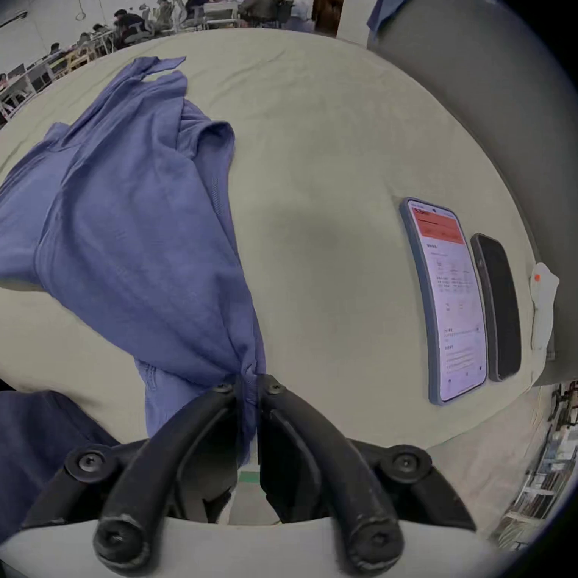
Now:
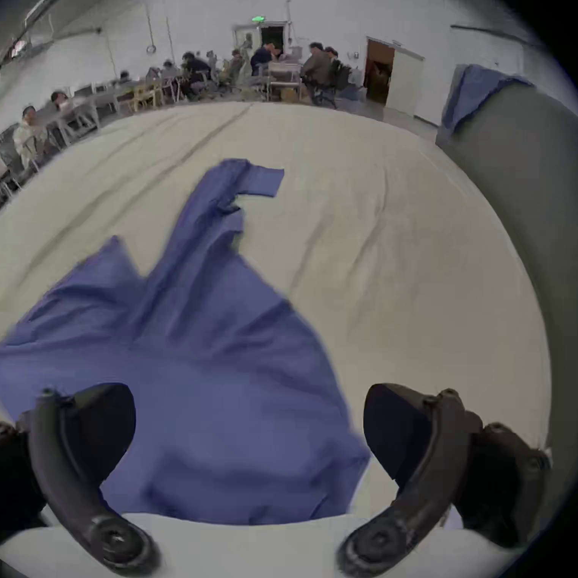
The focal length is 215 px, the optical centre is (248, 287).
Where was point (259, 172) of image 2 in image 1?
[165, 61]
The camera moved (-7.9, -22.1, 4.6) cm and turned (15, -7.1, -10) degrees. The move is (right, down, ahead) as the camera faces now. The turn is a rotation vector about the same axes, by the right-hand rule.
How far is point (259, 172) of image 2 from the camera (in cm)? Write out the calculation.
Match in image 1: (165, 61)
Lens distortion: too large to triangulate
Estimated depth ≈ 37.1 cm
